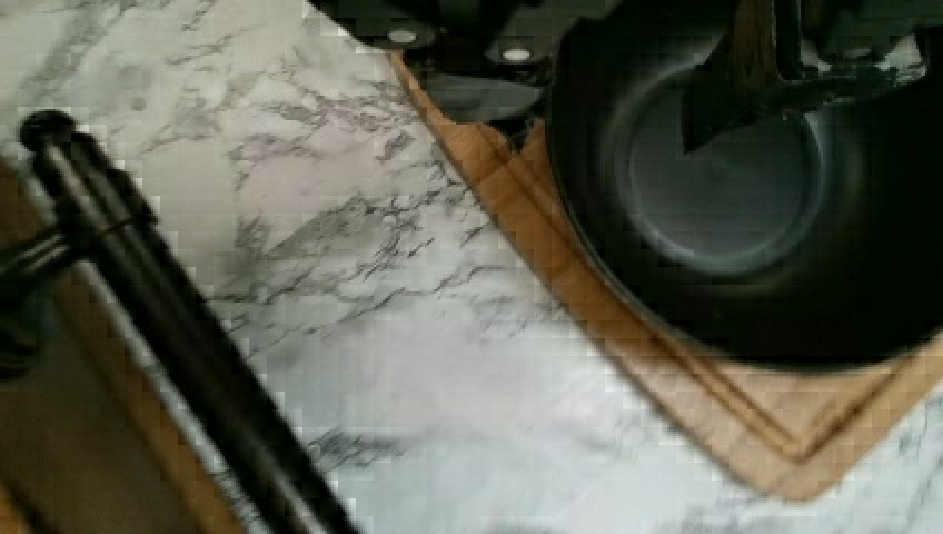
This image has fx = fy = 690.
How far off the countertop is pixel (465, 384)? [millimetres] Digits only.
0
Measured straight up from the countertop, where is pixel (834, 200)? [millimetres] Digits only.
22
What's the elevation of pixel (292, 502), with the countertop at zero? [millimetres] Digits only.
86
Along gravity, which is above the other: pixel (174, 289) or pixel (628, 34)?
pixel (174, 289)
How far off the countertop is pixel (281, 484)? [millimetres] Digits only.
85
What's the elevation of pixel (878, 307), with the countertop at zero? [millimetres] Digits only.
55
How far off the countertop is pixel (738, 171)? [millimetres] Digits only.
18
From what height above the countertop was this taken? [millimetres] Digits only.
300
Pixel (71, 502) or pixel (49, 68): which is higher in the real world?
pixel (71, 502)
